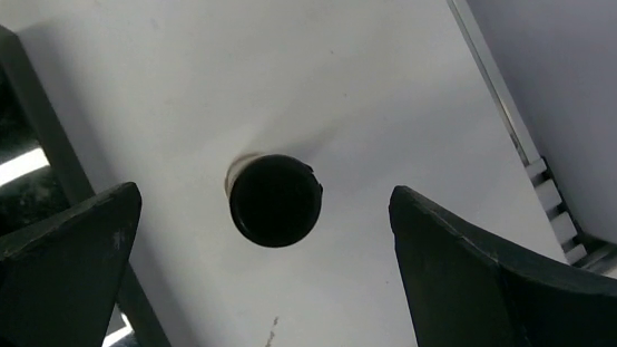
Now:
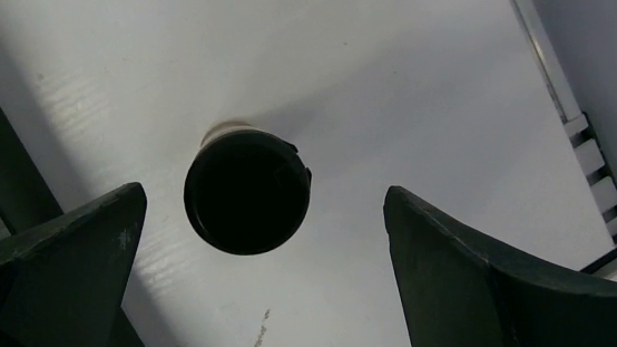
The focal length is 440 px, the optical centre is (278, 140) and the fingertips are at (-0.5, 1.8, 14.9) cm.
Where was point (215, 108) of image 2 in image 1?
[240, 143]
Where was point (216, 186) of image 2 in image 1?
[255, 193]
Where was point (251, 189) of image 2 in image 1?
[279, 196]
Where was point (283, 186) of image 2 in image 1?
[301, 196]
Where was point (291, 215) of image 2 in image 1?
[307, 217]
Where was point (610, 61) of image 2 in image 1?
[561, 116]
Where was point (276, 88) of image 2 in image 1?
[290, 129]
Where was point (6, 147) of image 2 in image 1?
[73, 168]
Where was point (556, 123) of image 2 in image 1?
[519, 165]
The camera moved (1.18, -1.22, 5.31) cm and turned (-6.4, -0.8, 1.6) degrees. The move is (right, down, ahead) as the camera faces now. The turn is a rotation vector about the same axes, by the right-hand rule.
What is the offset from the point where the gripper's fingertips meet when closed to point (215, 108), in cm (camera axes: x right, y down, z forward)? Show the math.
Same point in image 1: (240, 143)
Lens distortion: small
Corrected for the turn = (240, 143) rotated by (6.4, 0.8, -1.6) degrees = (245, 95)
Disparity in x = 245 − 215 = 30 px
Pixels from centre = 245 − 278 = -33 px
Depth = (focal length × move right − pixels from centre × move ahead) ÷ disparity = (440 × 1.18 − (-33) × 5.31) ÷ 30 = (519.2 − (-175.23)) ÷ 30 = 694.43 ÷ 30 = 23.1 cm
Right of the camera = (x − centre x) × depth ÷ focal length = (215 − 278) × 23.1 ÷ 440 = -3.3 cm
Down from the camera = (y − centre y) × depth ÷ focal length = (108 − 140) × 23.1 ÷ 440 = -1.7 cm
From the fingertips = (right, down, depth) − fingertips = (-3.3, -1.7, 23.1) − (-0.5, 1.8, 14.9) = (-2.8, -3.5, 8.2) cm
Would closing now pinch that exact spot? no
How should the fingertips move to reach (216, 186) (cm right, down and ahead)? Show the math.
Same point in image 1: (255, 193)
Lens distortion: small
Corrected for the turn = (255, 193) rotated by (6.4, 0.8, -1.6) degrees = (262, 144)
Disparity in x = 262 − 216 = 46 px
Pixels from centre = 262 − 278 = -16 px
Depth = (focal length × move right − pixels from centre × move ahead) ÷ disparity = (440 × 1.18 − (-16) × 5.31) ÷ 46 = (519.2 − (-84.96)) ÷ 46 = 604.16 ÷ 46 = 13.1 cm
Right of the camera = (x − centre x) × depth ÷ focal length = (216 − 278) × 13.1 ÷ 440 = -1.8 cm
Down from the camera = (y − centre y) × depth ÷ focal length = (186 − 140) × 13.1 ÷ 440 = 1.4 cm
From the fingertips = (right, down, depth) − fingertips = (-1.8, 1.4, 13.1) − (-0.5, 1.8, 14.9) = (-1.3, -0.4, -1.8) cm
Would closing now pinch that exact spot? maybe
